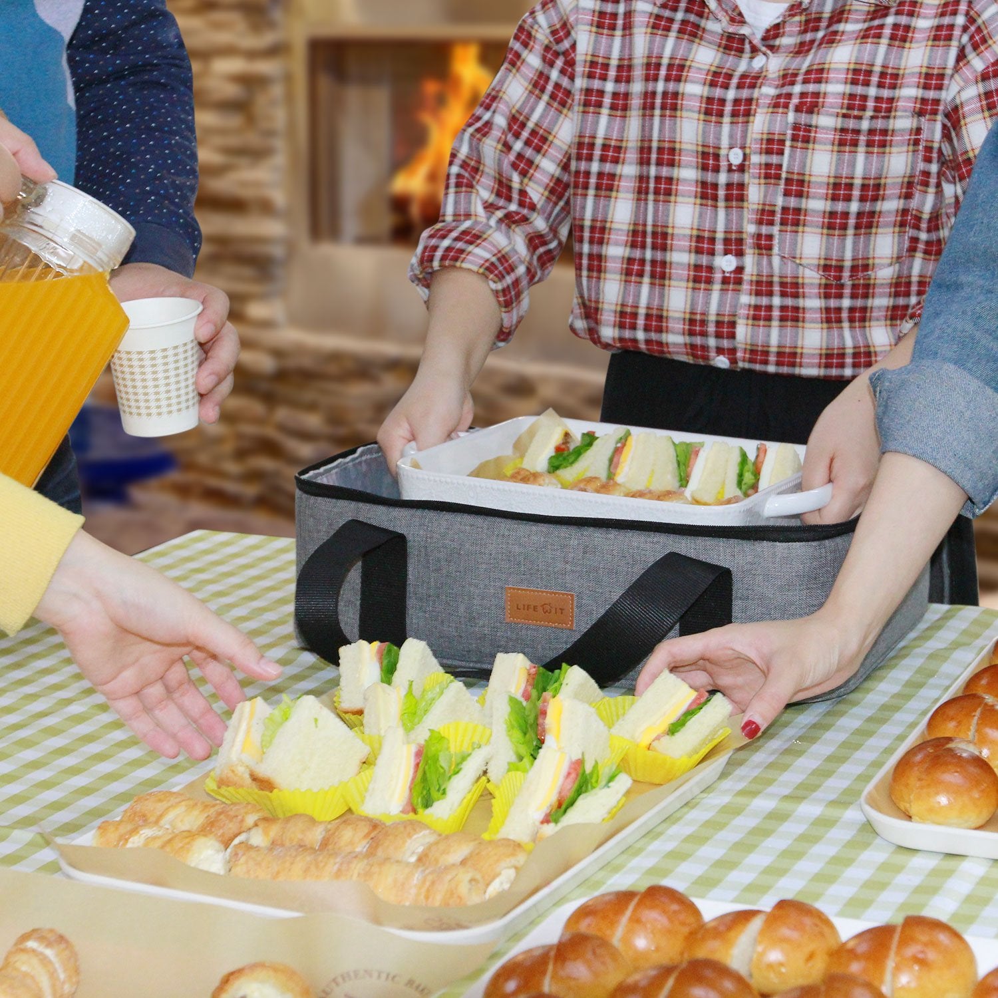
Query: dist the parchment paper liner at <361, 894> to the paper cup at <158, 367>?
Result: 1.5 feet.
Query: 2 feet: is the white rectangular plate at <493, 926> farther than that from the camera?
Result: Yes.
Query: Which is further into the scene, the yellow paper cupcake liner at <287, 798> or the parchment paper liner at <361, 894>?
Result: The yellow paper cupcake liner.
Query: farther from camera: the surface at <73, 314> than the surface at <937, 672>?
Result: No.
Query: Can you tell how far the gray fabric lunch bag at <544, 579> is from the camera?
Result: 4.7 feet.
